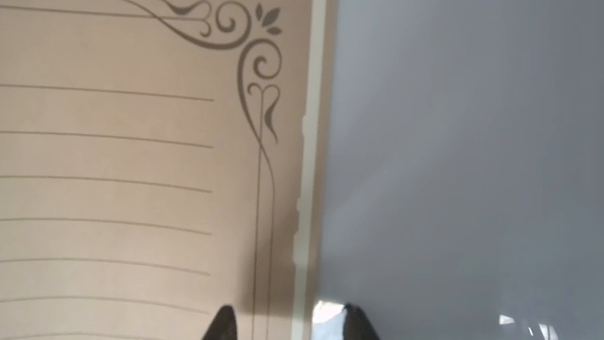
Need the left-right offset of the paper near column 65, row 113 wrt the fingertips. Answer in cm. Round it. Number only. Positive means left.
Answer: 6
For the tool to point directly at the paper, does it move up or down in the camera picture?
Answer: up
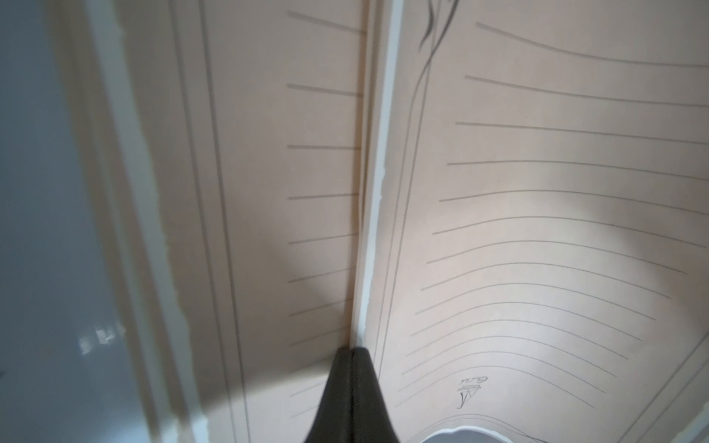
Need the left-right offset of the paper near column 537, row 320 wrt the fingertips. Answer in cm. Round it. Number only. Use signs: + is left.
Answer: -10
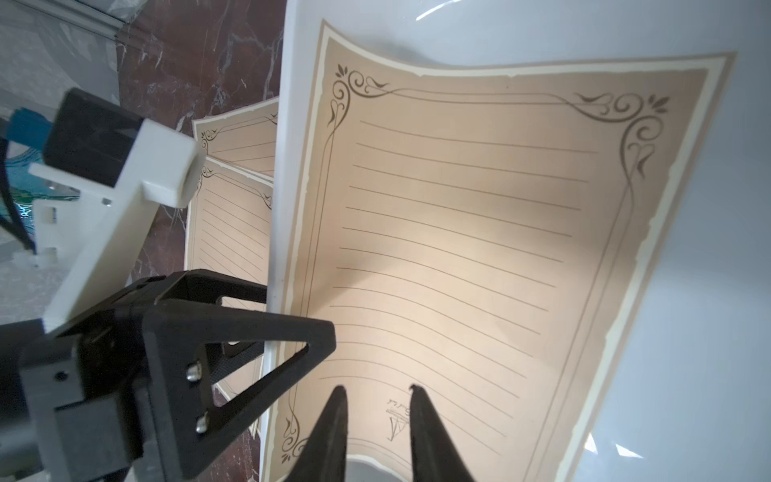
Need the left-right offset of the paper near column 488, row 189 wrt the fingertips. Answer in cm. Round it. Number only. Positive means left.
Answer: -6
